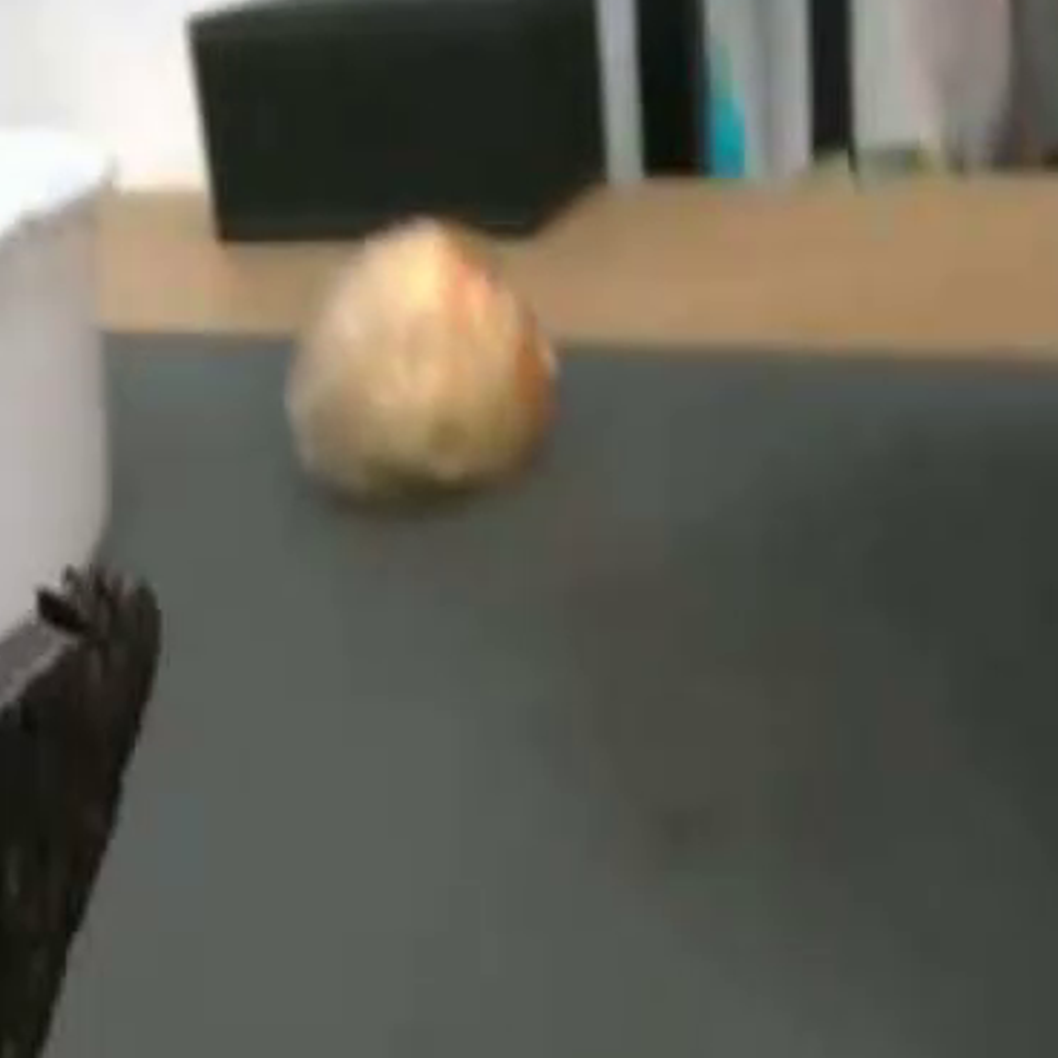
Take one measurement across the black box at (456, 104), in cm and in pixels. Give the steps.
Physical size ≈ 22.1 cm
Edges: (205, 124), (598, 94)
Apparent size = √((598 - 205)² + (124 - 94)²) = 394 px
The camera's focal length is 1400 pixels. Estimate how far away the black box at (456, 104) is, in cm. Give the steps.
Distance from the camera = focal length × physical size / apparent size = 1400 × 22.1 / 394 = 78.5 cm
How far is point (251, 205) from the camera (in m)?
0.791
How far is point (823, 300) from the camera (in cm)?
61.3
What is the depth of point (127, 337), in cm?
67.1
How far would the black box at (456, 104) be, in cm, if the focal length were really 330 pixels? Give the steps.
Distance from the camera = focal length × physical size / apparent size = 330 × 22.1 / 394 = 18.5 cm
